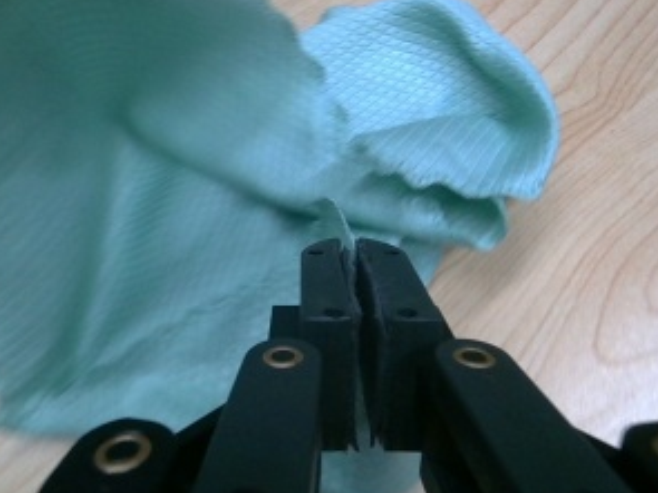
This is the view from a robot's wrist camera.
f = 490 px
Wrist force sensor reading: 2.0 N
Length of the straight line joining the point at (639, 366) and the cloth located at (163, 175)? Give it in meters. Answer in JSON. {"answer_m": 0.14}
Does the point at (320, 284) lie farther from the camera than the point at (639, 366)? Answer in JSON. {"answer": false}
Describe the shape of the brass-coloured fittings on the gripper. They are round rings with a hole in the middle.
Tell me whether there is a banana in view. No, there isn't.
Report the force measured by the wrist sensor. 2.0 N
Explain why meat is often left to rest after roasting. Resting lets the juices settle back through the meat so fewer run out when it is carved.
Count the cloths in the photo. One cloth
